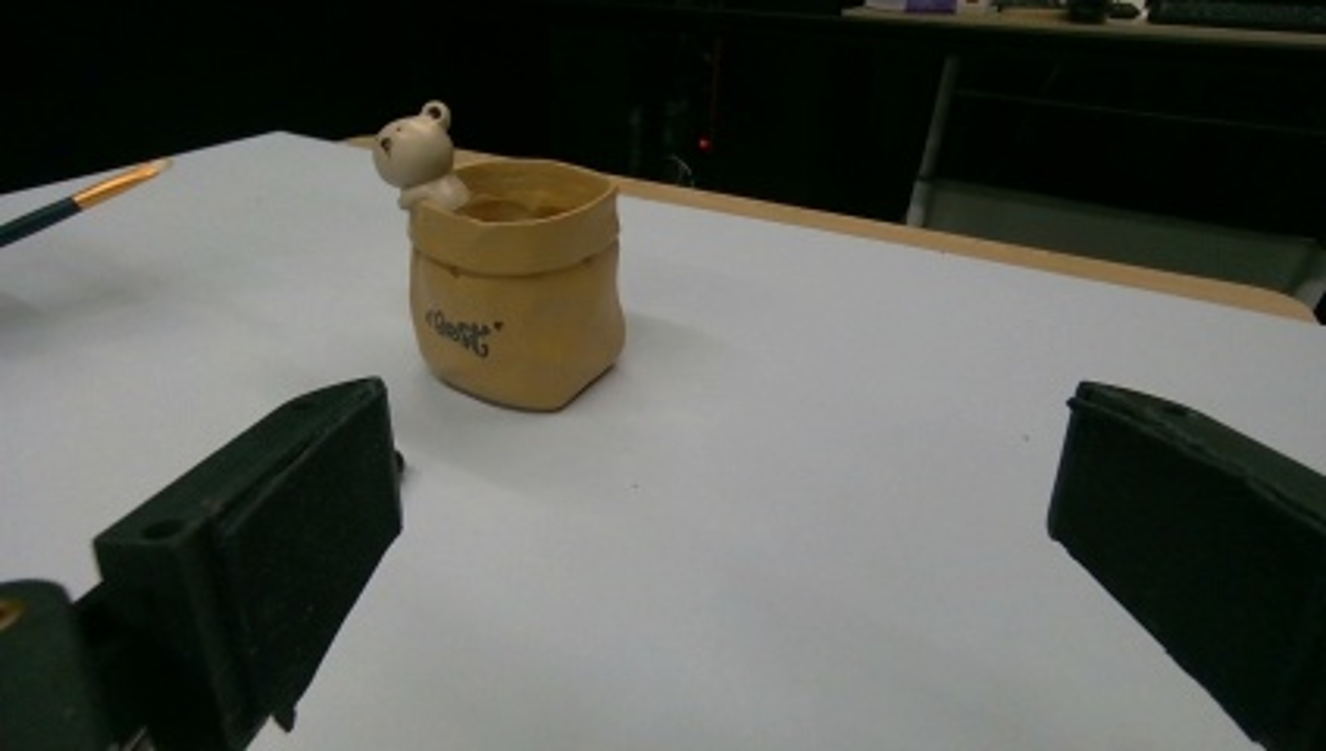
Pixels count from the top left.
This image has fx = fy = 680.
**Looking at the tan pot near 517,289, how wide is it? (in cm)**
I'd put it at 7.8 cm.

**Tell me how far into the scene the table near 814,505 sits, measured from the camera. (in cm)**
I'd say 21.9 cm.

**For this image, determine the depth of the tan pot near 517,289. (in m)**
About 0.232 m.

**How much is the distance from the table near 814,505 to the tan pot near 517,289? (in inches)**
It's about 4.8 in.

